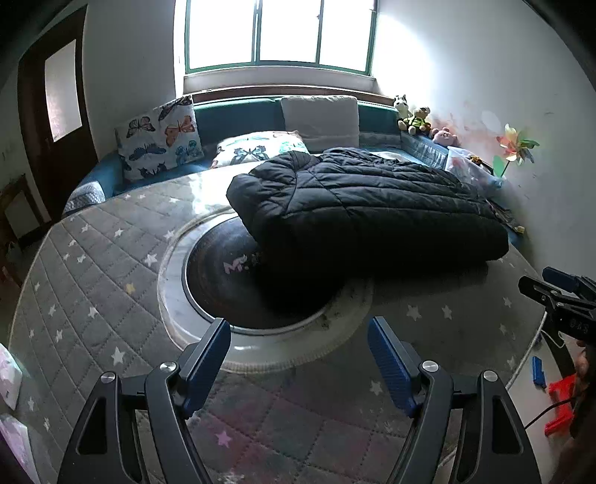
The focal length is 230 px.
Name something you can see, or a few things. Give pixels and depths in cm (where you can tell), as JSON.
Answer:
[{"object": "black quilted puffer jacket", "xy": [365, 208], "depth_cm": 18.2}, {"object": "grey cushion", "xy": [320, 119], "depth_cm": 151.6}, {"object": "grey star-patterned mat", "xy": [92, 268]}]

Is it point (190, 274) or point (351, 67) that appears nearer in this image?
point (190, 274)

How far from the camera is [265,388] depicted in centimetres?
13.9

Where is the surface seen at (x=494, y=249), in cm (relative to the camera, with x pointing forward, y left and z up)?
(21.6, -25.2, 1.1)

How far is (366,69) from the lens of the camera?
2.099 metres

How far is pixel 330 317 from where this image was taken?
184 mm

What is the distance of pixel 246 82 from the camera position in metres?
1.754

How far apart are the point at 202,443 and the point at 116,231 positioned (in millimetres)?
295

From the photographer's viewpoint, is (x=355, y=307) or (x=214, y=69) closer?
(x=355, y=307)

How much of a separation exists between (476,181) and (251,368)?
65.83 inches

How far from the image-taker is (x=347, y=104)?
149.9 centimetres

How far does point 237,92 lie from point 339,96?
0.859 meters

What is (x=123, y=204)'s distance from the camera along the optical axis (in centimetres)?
30.5

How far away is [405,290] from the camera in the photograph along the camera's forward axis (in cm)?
20.8

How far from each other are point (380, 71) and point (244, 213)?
3082 millimetres

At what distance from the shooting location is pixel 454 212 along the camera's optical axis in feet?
0.663

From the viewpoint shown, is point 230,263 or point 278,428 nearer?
point 278,428

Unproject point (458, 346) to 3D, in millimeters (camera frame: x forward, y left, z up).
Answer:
(163, -147, -82)
